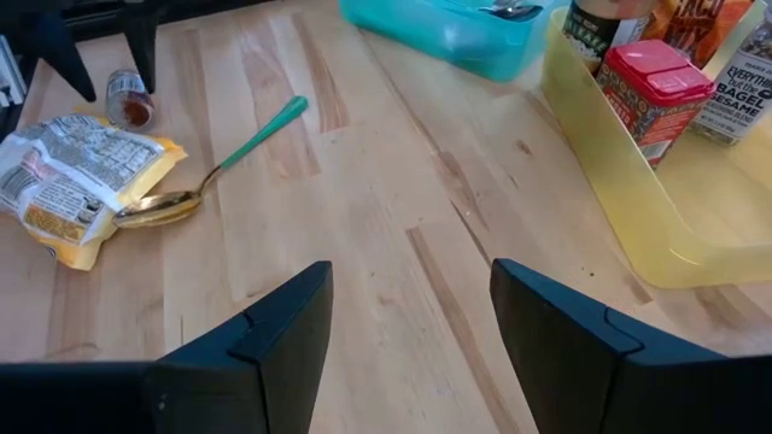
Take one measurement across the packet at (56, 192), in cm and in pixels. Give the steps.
Physical size ≈ 10.6 cm
Edge pixels: (26, 228), (112, 127)
Size in the image = √((112 - 26)² + (228 - 127)²) = 133 px
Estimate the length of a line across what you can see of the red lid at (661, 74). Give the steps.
Physical size ≈ 6.3 cm
Edge pixels: (625, 44), (692, 101)
Size in the image = √((692 - 625)² + (101 - 44)²) = 88 px
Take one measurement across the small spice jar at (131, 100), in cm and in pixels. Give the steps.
Physical size ≈ 4.1 cm
Edge pixels: (106, 100), (151, 100)
Size in the image = 151 - 106 = 45 px
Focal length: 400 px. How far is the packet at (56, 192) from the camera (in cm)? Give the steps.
Depth = focal length × physical size / size in the image = 400 × 10.6 / 133 = 31.9 cm
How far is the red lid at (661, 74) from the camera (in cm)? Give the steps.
Depth = focal length × physical size / size in the image = 400 × 6.3 / 88 = 28.6 cm
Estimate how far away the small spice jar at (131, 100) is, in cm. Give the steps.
Depth = focal length × physical size / size in the image = 400 × 4.1 / 45 = 36.4 cm
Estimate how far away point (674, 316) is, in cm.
24.9
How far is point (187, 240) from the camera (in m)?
0.302
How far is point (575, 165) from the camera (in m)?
0.330
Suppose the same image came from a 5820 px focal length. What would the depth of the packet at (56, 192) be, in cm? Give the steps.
Depth = focal length × physical size / size in the image = 5820 × 10.6 / 133 = 463.8 cm
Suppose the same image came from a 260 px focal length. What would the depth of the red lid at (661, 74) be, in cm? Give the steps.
Depth = focal length × physical size / size in the image = 260 × 6.3 / 88 = 18.6 cm
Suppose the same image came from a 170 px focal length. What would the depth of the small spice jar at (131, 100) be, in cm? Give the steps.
Depth = focal length × physical size / size in the image = 170 × 4.1 / 45 = 15.5 cm
